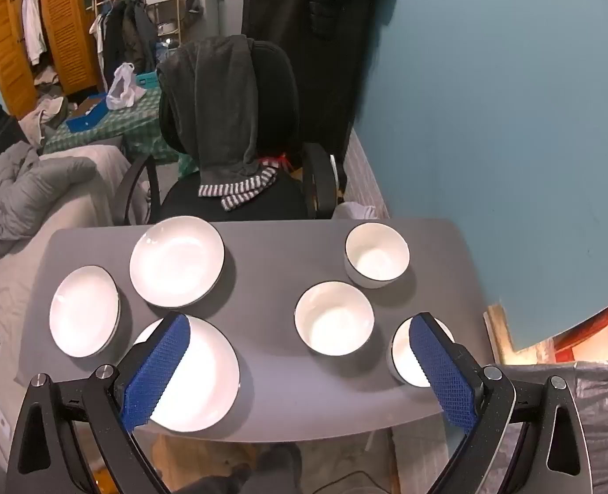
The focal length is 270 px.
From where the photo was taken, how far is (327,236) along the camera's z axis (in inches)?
19.82

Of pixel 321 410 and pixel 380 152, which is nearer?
pixel 321 410

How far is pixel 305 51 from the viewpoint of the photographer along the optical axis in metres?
0.822

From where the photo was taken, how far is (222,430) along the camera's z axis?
31.0 centimetres

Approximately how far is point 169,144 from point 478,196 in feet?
2.878

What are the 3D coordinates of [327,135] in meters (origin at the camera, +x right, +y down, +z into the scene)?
(0.113, -0.529, 1.212)

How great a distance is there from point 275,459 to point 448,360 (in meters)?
0.600

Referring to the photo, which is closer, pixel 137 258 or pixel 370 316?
pixel 370 316

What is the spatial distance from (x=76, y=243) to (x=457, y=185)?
0.862m

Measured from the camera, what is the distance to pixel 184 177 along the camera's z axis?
2.813 feet

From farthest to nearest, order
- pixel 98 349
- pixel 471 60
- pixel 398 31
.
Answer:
pixel 398 31, pixel 471 60, pixel 98 349

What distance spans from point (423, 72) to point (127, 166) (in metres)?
1.351

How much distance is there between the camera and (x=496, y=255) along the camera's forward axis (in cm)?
42.7

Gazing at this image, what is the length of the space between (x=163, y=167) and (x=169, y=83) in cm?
105.9

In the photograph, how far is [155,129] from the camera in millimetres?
1335

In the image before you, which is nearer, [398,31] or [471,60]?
[471,60]

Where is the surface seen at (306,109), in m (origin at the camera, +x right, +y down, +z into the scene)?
(0.013, -0.589, 1.059)

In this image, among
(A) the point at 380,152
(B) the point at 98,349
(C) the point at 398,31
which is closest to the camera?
(B) the point at 98,349

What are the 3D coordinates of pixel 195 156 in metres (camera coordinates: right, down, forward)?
(-0.360, -0.297, 0.811)

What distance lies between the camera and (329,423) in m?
0.330

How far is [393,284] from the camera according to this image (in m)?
0.460

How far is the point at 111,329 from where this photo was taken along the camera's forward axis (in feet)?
1.108

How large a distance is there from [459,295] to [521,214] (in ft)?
0.643
